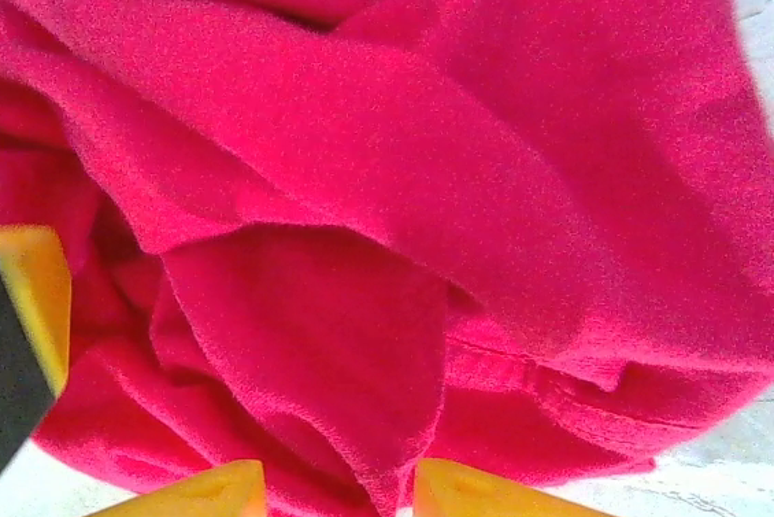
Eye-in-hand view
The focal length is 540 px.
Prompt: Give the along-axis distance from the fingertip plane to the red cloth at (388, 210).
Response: 2.1 centimeters or so.

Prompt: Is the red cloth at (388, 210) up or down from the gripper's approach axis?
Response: Move up.

